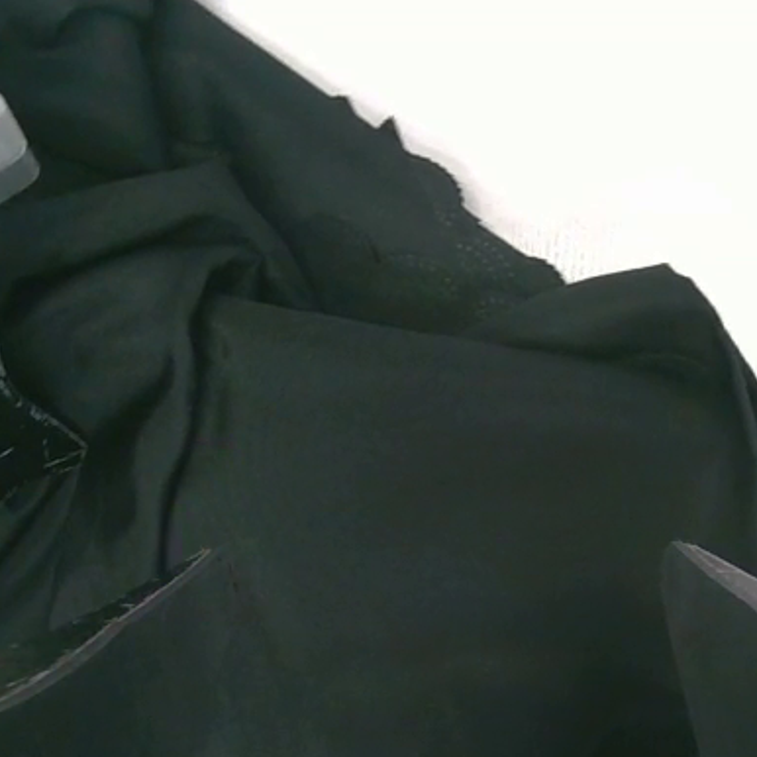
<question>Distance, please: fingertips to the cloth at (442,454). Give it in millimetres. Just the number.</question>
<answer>173</answer>
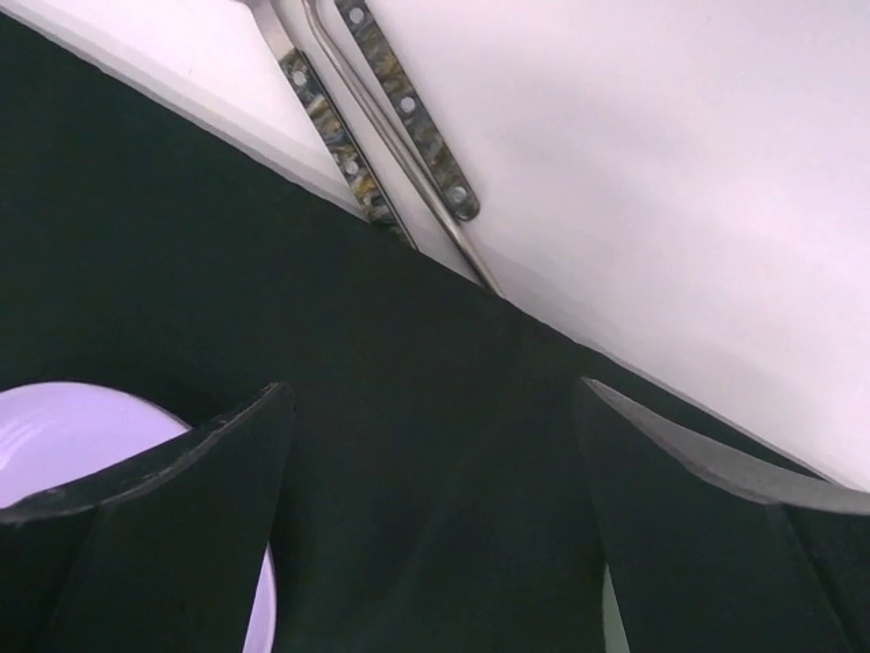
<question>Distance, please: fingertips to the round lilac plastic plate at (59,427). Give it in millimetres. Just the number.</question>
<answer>224</answer>
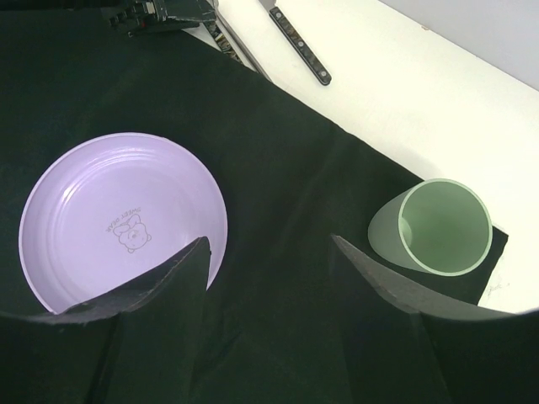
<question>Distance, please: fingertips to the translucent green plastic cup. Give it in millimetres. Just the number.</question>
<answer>244</answer>
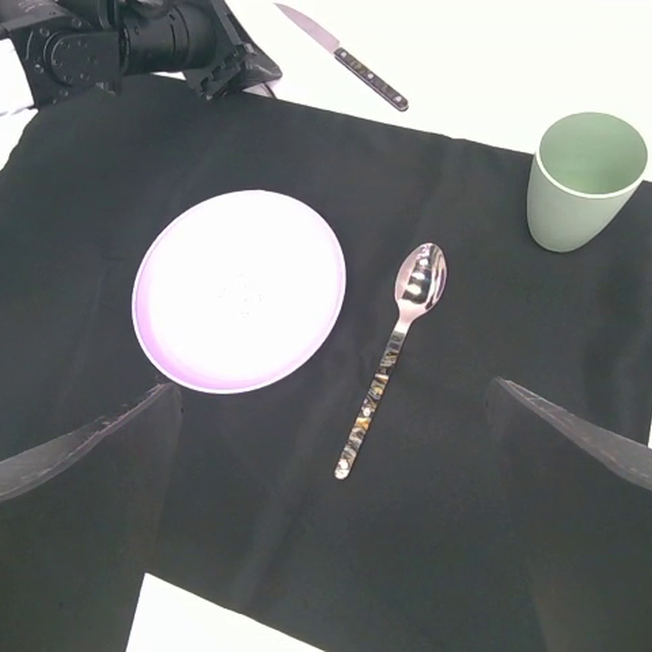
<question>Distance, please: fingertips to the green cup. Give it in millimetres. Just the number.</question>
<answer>372</answer>
